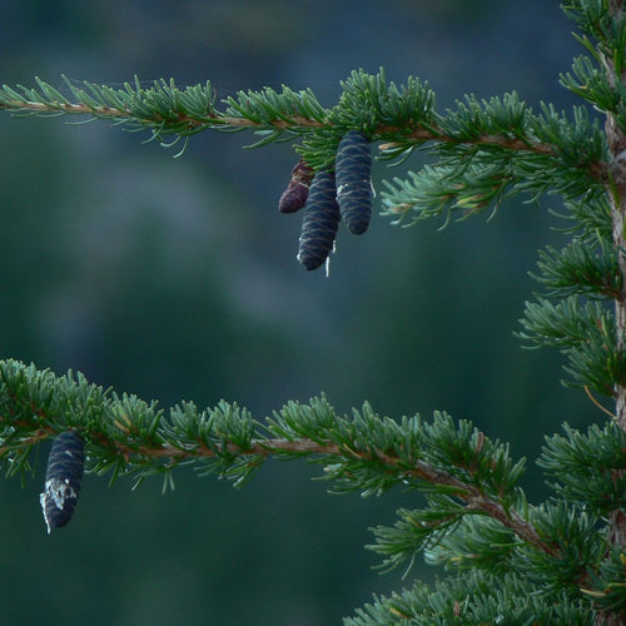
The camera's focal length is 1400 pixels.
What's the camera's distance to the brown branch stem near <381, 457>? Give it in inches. Approx. 30.2 in
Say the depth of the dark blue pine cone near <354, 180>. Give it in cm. Approx. 71.2 cm
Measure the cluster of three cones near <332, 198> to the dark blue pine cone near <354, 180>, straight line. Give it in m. Approx. 0.036 m
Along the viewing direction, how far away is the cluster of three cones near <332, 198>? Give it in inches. Approx. 29.4 in
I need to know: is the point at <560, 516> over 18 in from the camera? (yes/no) Yes
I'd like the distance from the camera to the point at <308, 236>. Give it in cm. Approx. 73.0 cm
